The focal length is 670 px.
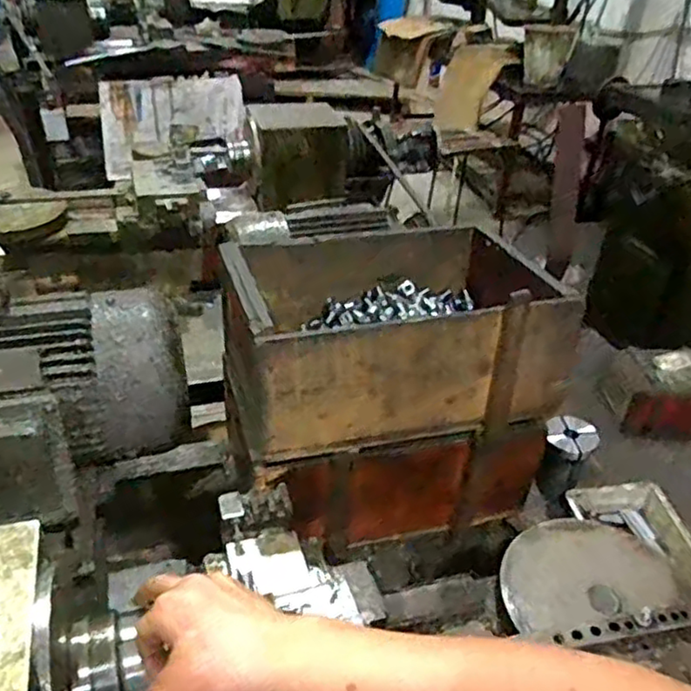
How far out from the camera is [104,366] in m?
0.691

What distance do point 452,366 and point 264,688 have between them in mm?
409

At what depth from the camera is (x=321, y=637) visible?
1.272 feet

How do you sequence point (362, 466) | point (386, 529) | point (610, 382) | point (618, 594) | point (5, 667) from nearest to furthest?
1. point (5, 667)
2. point (618, 594)
3. point (362, 466)
4. point (386, 529)
5. point (610, 382)

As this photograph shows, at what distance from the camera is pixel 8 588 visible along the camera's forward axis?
0.420 m

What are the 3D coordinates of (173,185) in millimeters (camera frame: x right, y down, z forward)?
(-328, -306, 1279)

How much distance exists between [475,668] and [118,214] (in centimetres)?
118.1

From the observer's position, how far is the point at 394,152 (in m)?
1.449

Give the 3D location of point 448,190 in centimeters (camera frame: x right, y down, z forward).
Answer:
(38.9, -58.6, 256.1)

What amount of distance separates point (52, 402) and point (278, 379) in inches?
8.52

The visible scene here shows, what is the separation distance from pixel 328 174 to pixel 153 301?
0.723m

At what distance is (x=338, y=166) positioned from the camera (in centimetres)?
138.5

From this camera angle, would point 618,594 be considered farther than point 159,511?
No

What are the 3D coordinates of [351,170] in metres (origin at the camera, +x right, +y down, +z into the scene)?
(0.012, -0.362, 1.396)

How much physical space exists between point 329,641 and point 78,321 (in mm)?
461

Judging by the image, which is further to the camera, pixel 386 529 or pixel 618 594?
pixel 386 529

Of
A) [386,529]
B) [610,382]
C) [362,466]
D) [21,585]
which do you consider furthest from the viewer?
[610,382]

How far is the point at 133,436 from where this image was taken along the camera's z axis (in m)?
0.711

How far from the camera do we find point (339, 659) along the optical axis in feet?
1.244

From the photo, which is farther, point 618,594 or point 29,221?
point 29,221

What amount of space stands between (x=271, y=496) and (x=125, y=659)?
0.235 meters

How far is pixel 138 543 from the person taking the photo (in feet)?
4.780

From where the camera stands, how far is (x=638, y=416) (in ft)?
7.643
